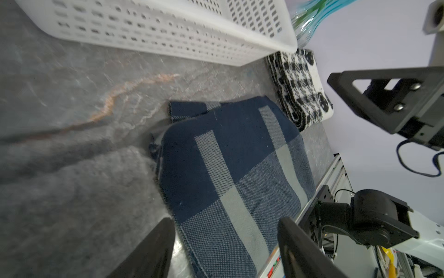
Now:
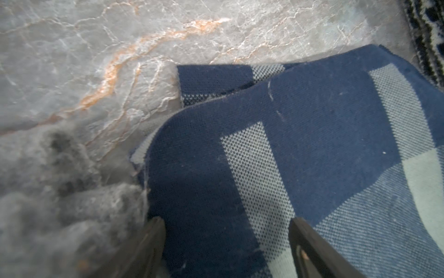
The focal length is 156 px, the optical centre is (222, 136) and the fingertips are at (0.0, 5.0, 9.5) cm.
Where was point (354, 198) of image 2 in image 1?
[255, 167]
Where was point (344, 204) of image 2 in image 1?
[251, 170]
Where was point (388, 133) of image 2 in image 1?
[268, 137]
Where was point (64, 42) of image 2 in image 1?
[78, 81]
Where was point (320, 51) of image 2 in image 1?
[230, 95]
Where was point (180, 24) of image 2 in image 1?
[151, 75]
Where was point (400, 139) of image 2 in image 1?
[273, 140]
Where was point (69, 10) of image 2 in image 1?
[81, 62]
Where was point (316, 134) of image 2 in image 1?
[237, 137]
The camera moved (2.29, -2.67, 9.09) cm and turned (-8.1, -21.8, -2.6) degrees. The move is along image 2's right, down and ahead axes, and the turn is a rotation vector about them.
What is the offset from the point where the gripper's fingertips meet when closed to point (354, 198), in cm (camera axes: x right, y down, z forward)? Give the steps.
In image 1: (255, 167)
Lens distortion: small
Corrected for the turn = (255, 167) rotated by (8.1, 21.8, 2.6) degrees = (323, 151)
Parallax in y = 151 - 198 = -47 px
Pixels from centre = 151 - 136 = 15 px
Depth = (focal length × move down - pixels from centre × move ahead) / parallax = (156 × (-2.67) - 15 × 9.09) / (-47) = (-416.52 - 136.35) / (-47) = -552.87 / (-47) = 11.8 cm
Right of the camera ≈ 10.0 cm
Down from the camera ≈ 4.4 cm
Offset = (right, down, depth) - fingertips = (10.0, 4.4, 11.8) - (0.0, 5.0, 9.5) = (10.0, -0.6, 2.3) cm
If I closed now, would that point be between the fingertips? no
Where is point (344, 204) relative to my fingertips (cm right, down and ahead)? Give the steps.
In image 1: (251, 170)
Lens distortion: small
Corrected for the turn = (251, 170) rotated by (8.1, 21.8, 2.6) degrees = (318, 154)
Parallax in y = 154 - 204 = -50 px
Pixels from centre = 154 - 136 = 18 px
Depth = (focal length × move down - pixels from centre × move ahead) / parallax = (156 × (-2.67) - 18 × 9.09) / (-50) = (-416.52 - 163.62) / (-50) = -580.14 / (-50) = 11.6 cm
Right of the camera ≈ 9.1 cm
Down from the camera ≈ 4.8 cm
Offset = (right, down, depth) - fingertips = (9.1, 4.8, 11.6) - (0.0, 5.0, 9.5) = (9.1, -0.2, 2.1) cm
If I closed now, would that point be between the fingertips? no
